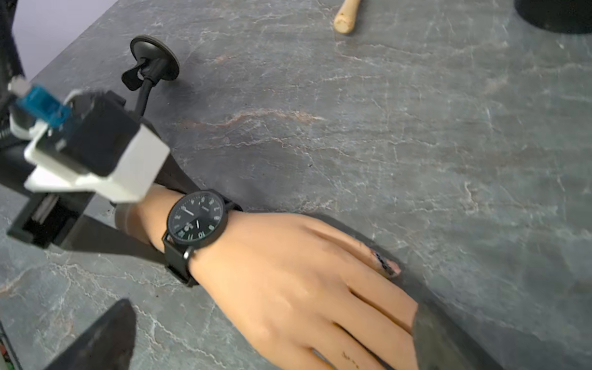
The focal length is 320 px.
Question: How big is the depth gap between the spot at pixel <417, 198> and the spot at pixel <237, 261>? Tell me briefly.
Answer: Just about 34 mm.

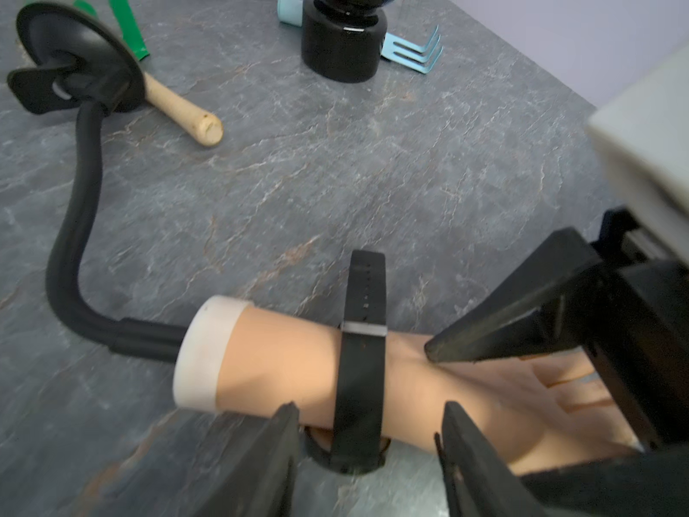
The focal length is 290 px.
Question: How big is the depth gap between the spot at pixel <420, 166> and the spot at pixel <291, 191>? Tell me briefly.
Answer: Just about 43 mm.

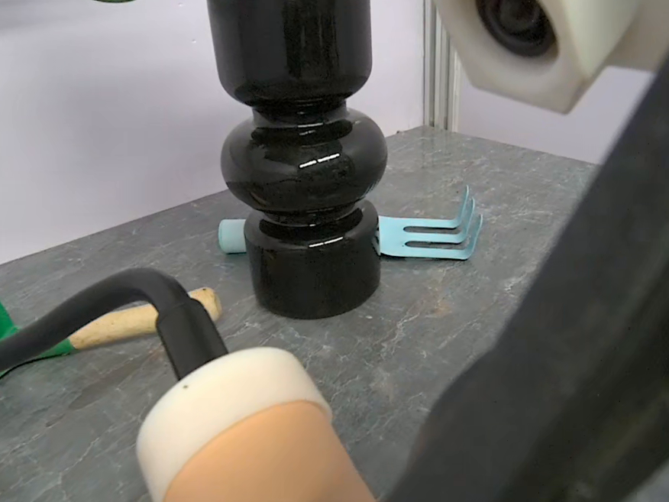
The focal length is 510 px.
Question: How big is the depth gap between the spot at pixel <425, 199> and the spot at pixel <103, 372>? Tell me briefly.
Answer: Just about 189 mm.

